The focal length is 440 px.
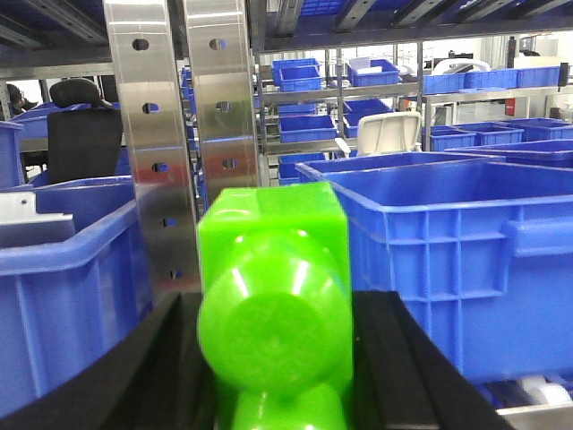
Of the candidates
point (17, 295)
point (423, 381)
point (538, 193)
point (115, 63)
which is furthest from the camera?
point (538, 193)

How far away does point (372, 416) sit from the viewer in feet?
0.257

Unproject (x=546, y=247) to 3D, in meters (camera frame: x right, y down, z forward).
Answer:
(0.214, 0.041, 0.353)

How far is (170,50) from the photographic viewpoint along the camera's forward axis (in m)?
0.360

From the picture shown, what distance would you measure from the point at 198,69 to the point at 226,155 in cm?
7.1

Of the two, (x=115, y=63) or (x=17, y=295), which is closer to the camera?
(x=17, y=295)

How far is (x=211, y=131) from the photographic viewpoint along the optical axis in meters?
0.336

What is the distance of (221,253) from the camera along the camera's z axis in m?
0.093

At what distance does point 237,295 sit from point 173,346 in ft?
0.086

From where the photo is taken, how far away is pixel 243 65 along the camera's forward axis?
0.337m

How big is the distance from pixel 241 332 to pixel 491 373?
37.6cm

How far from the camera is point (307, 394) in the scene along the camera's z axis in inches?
3.40

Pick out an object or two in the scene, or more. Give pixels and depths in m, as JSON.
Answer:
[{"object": "blue bin", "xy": [457, 260], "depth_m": 0.362}]

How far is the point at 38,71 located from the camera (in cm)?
101.9

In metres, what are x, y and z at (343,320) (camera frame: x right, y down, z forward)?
(0.013, 0.024, 0.085)

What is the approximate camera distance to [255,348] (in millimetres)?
82

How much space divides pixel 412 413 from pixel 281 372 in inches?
0.96

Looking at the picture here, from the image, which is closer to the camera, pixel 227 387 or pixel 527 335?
pixel 227 387
